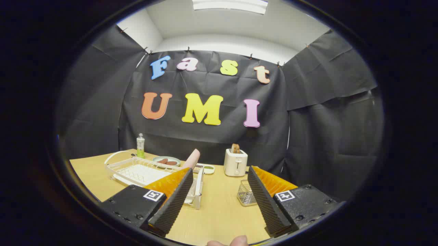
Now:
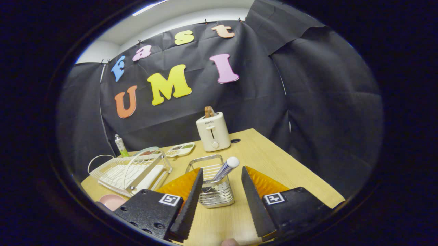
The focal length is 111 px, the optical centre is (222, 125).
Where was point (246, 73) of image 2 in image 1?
[265, 122]
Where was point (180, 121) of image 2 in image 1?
[201, 144]
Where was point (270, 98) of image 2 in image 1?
[275, 146]
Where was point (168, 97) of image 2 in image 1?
[198, 121]
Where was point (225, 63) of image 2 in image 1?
[254, 109]
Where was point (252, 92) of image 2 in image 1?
[264, 138]
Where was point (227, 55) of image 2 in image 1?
[257, 102]
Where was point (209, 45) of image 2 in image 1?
[246, 86]
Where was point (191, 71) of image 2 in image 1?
[225, 106]
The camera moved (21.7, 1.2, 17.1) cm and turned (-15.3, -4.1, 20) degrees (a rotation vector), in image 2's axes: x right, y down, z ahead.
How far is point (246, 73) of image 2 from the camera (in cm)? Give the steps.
In image 1: (265, 122)
Lens distortion: too large to triangulate
Depth by eye ≈ 72.1 cm
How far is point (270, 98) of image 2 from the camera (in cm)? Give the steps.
In image 1: (275, 146)
Lens distortion: too large to triangulate
Depth by eye ≈ 73.1 cm
